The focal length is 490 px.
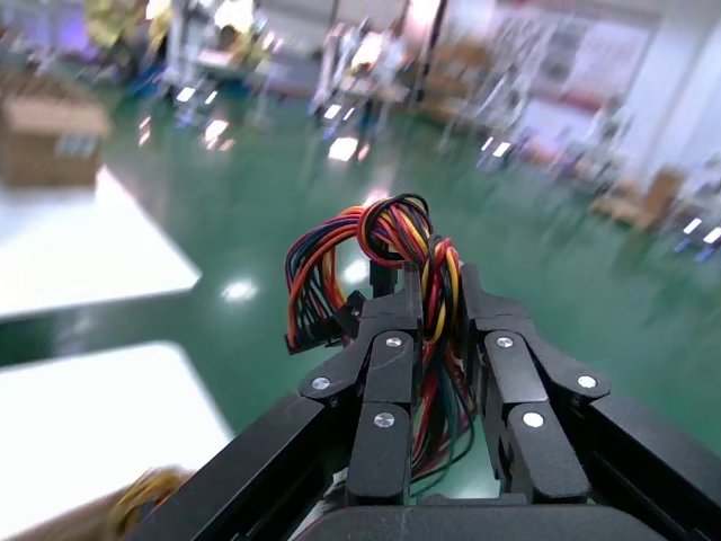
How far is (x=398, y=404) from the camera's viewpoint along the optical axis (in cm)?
9.3

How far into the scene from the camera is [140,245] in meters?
1.474

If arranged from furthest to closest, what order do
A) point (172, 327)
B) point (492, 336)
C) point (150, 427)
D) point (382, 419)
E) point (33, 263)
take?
point (172, 327), point (33, 263), point (150, 427), point (492, 336), point (382, 419)

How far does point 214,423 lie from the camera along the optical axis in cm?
96.5

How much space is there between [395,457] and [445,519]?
18 millimetres

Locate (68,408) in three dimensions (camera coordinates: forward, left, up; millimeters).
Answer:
(908, 511, -243)

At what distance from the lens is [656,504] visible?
0.075 meters

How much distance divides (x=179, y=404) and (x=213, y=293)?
1517 millimetres

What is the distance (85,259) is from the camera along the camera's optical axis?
4.403ft

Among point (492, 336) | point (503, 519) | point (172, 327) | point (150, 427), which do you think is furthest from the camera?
point (172, 327)

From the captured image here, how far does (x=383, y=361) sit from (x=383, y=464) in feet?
0.098

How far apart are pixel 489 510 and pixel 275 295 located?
2562 millimetres

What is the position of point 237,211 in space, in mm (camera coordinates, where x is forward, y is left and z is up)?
(3392, 816, 396)

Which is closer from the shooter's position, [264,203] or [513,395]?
[513,395]

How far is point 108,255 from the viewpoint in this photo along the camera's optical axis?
4.566 ft

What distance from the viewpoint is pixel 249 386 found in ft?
6.434

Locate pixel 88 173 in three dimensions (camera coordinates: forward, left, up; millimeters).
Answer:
(1607, 839, 302)

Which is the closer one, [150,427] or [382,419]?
[382,419]

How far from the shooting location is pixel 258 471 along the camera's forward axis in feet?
0.259

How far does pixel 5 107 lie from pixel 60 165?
0.191 metres

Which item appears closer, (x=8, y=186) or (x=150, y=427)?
(x=150, y=427)

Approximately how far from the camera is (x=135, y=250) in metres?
1.442

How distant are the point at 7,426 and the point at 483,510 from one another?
39.54 inches
